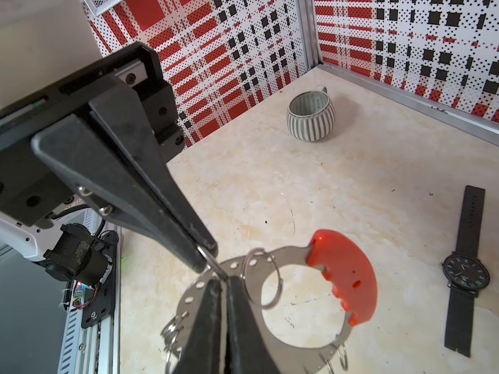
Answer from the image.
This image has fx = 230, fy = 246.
Suppose a fan blew on the black wristwatch from the side that faces the centre of the picture. Which way would it get pushed, right or left? right
Which way should the black wristwatch slide to get farther from the centre of the photo, right or left? right
Is the gripper's horizontal pixel coordinate smaller or larger than the striped grey cup's, when x is measured from the right edge of the camera image? larger
Turn this photo upside down. Is the gripper then to the left or right of the striped grey cup? right
A rangefinder aimed at the striped grey cup accidentally measured the black wristwatch instead. Is the resulting reading for the striped grey cup too low or too high? too low
